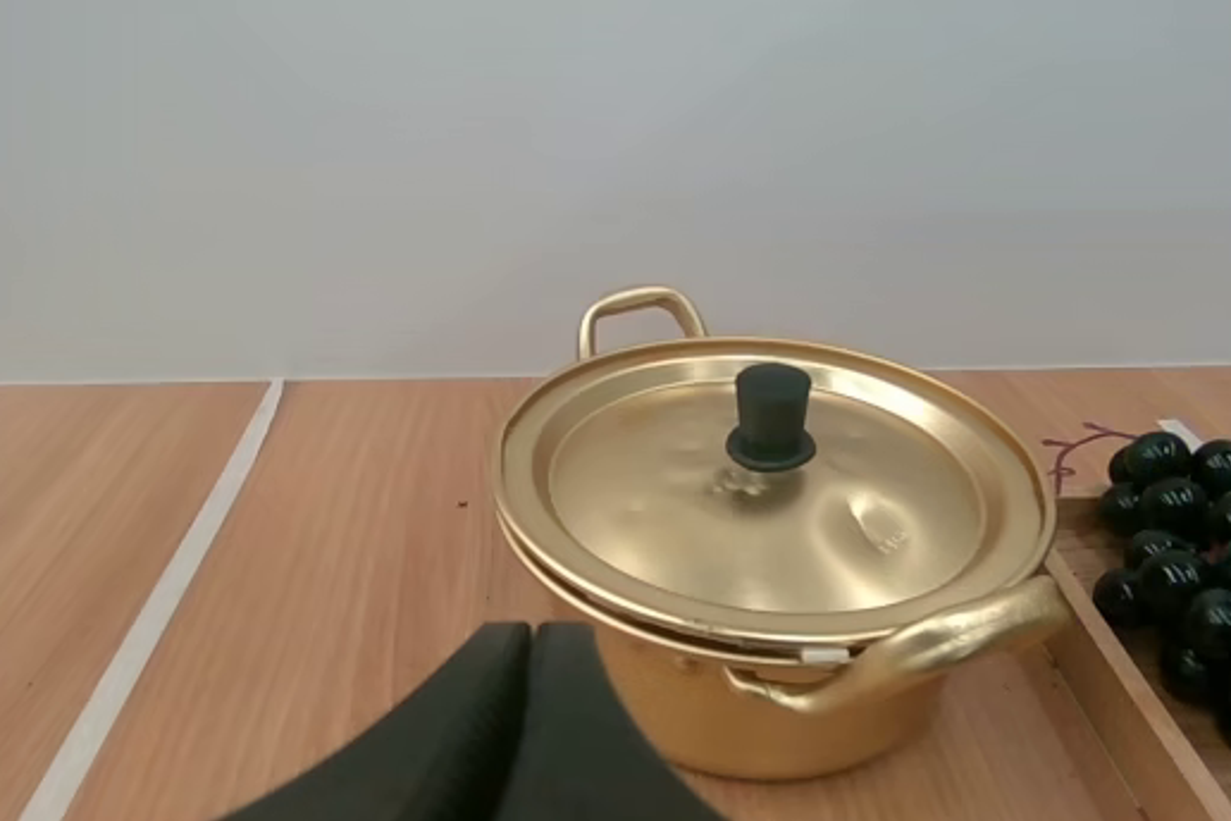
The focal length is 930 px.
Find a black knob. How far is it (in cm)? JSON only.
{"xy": [769, 445], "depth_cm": 27.8}
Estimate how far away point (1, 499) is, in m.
0.393
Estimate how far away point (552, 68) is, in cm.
41.6
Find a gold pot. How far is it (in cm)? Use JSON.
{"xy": [800, 528], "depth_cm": 25.8}
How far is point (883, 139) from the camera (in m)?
0.440
